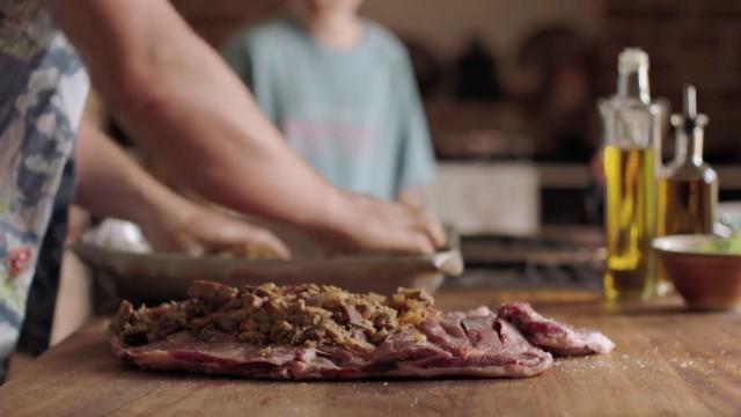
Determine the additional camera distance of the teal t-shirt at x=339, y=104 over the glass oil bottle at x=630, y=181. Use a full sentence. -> The depth offset of the teal t-shirt at x=339, y=104 relative to the glass oil bottle at x=630, y=181 is 1.61 m.
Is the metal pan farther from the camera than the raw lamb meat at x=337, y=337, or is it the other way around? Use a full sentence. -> Looking at the metal pan and the raw lamb meat at x=337, y=337, the one further back is the metal pan.
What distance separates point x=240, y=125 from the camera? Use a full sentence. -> Point x=240, y=125 has a depth from the camera of 1.72 m.
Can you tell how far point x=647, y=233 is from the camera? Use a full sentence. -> Looking through the camera, point x=647, y=233 is about 1.93 m away.
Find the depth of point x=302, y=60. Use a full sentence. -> The depth of point x=302, y=60 is 3.54 m.
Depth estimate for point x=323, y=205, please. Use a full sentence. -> The distance from the camera to point x=323, y=205 comes out to 1.80 m.
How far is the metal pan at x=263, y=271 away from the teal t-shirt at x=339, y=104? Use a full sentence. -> The real-world distance between the metal pan at x=263, y=271 and the teal t-shirt at x=339, y=104 is approximately 1.76 m.
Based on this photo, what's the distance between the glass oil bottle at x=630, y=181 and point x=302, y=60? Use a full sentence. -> The segment joining the glass oil bottle at x=630, y=181 and point x=302, y=60 has a length of 1.68 m.
